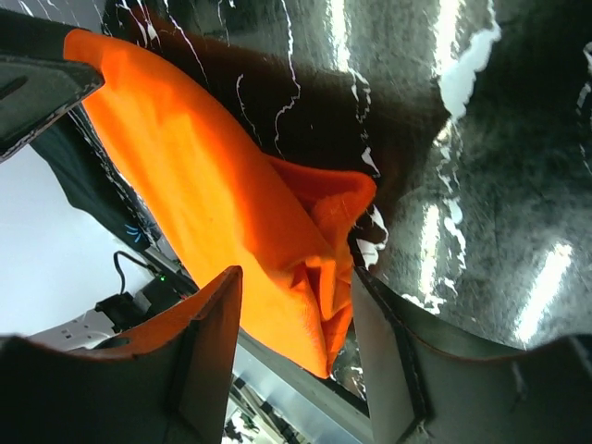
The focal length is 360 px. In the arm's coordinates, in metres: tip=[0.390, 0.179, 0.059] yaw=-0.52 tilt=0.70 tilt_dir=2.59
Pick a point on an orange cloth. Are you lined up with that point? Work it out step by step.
Orange cloth: at (228, 203)
Where the gripper would land if it went straight down: (295, 273)
Offset right in the image ≈ -0.034 m
Offset up in the image ≈ 0.020 m
Image right, in the arm's axes = (cos(yaw), sin(yaw)) = (cos(-0.52), sin(-0.52)) = (0.868, -0.497)
Image up, in the arm's axes = (-sin(yaw), cos(yaw)) = (0.497, 0.868)
Move = offset right * image right + offset up * image up = -0.034 * (0.868, -0.497) + 0.020 * (0.497, 0.868) = (-0.020, 0.034) m
Goal = tip + move = (0.390, 0.179) + (-0.020, 0.034) = (0.370, 0.213) m
Distance to move = sqrt((-0.020)^2 + 0.034^2) = 0.039 m
Lined up (within 0.02 m)? 0.039 >= 0.02, so no
